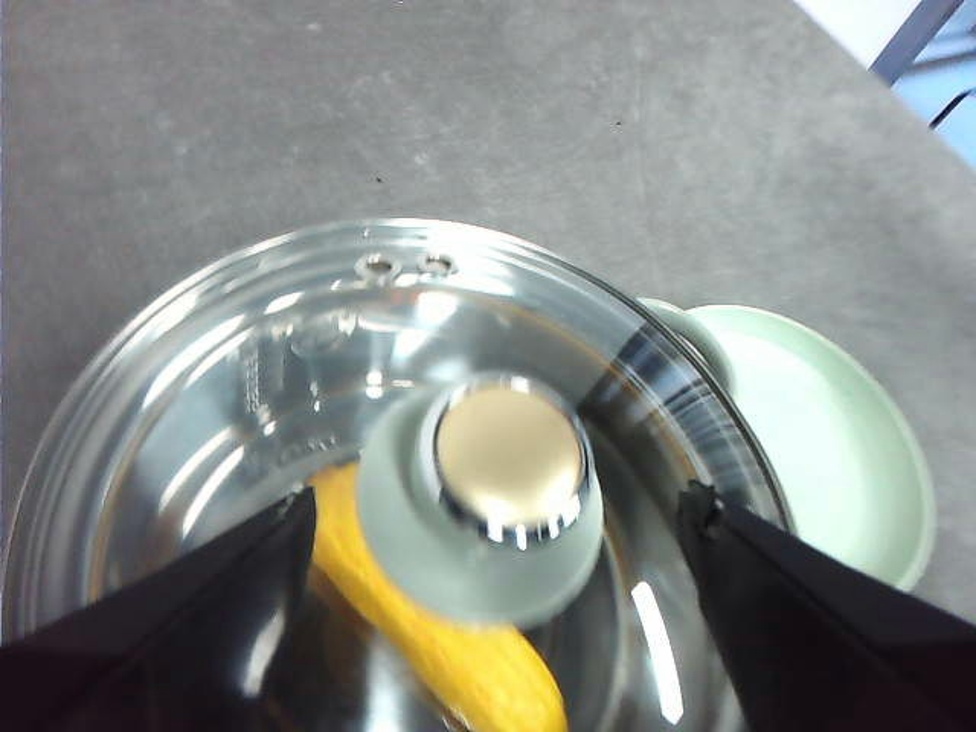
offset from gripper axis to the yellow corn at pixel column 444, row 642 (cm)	left 2, then down 11
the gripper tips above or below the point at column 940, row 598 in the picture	above
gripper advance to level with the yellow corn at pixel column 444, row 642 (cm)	8
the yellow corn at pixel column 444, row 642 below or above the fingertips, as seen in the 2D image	below
